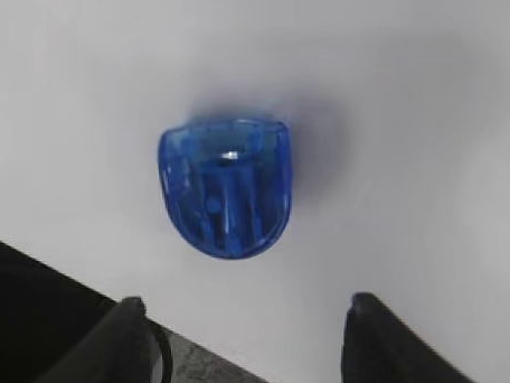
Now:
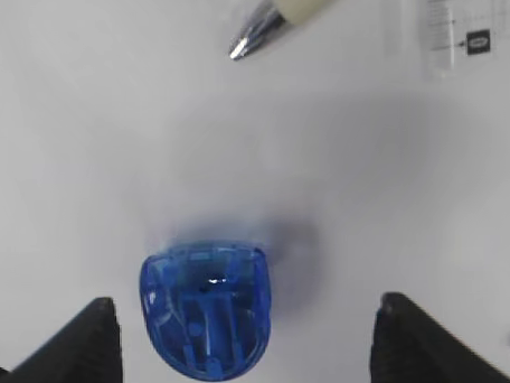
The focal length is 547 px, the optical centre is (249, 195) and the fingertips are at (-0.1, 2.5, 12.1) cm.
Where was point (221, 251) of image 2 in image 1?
[242, 122]
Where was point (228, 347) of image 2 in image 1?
[248, 224]
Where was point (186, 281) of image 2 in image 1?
[205, 154]
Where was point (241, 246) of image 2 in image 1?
[263, 119]
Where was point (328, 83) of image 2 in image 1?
out of view
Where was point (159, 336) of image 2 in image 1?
[177, 211]
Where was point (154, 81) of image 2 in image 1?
out of view
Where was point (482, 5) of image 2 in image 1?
out of view
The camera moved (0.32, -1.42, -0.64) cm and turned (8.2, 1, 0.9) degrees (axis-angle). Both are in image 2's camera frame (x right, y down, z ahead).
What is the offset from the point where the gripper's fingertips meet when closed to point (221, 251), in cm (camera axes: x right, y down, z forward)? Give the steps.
Same point in image 1: (242, 122)
Lens distortion: small
Corrected for the turn = (242, 122) rotated by (-8.2, -1, -0.9) degrees = (232, 201)
Parallax in y = 201 - 251 = -50 px
Pixels from centre = 201 - 195 = 6 px
Depth = (focal length * move down - pixels from centre * move ahead) / parallax = (547 * (-1.42) - 6 * (-0.64)) / (-50) = (-776.74 - (-3.84)) / (-50) = -772.9 / (-50) = 15.5 cm
Right of the camera = (x - centre x) * depth / focal length = (221 - 249) * 15.5 / 547 = -0.8 cm
Down from the camera = (y - centre y) * depth / focal length = (251 - 195) * 15.5 / 547 = 1.6 cm
Offset = (right, down, depth) - fingertips = (-0.8, 1.6, 15.5) - (-0.1, 2.5, 12.1) = (-0.7, -0.9, 3.4) cm
Would the fingertips close on that exact spot? no
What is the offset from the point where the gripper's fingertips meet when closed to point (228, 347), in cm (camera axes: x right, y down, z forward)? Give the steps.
Same point in image 1: (248, 224)
Lens distortion: small
Corrected for the turn = (248, 224) rotated by (-8.2, -1, -0.9) degrees = (239, 304)
Parallax in y = 304 - 347 = -43 px
Pixels from centre = 304 - 195 = 109 px
Depth = (focal length * move down - pixels from centre * move ahead) / parallax = (547 * (-1.42) - 109 * (-0.64)) / (-43) = (-776.74 - (-69.76)) / (-43) = -706.98 / (-43) = 16.4 cm
Right of the camera = (x - centre x) * depth / focal length = (228 - 249) * 16.4 / 547 = -0.6 cm
Down from the camera = (y - centre y) * depth / focal length = (347 - 195) * 16.4 / 547 = 4.6 cm
Offset = (right, down, depth) - fingertips = (-0.6, 4.6, 16.4) - (-0.1, 2.5, 12.1) = (-0.5, 2.1, 4.3) cm
Would the fingertips close on that exact spot? no
